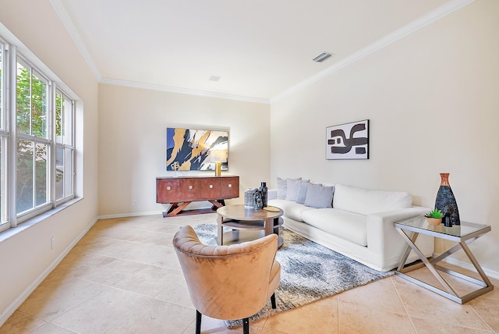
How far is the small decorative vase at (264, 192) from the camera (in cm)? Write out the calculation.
Edge pixels: (262, 181), (266, 206)
Actual span: about 35.3 cm
Span in the image = sqrt((266 - 262)^2 + (206 - 181)^2) = 25 px
Focal length: about 230 px
Depth = focal length * actual span / span in the image = 230 * 35.3 / 25 = 324.8 cm
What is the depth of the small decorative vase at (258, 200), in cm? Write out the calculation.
Edge pixels: (256, 188), (258, 209)
Actual span: about 29.4 cm
Span in the image = sqrt((258 - 256)^2 + (209 - 188)^2) = 21 px
Depth = focal length * actual span / span in the image = 230 * 29.4 / 21 = 322.0 cm
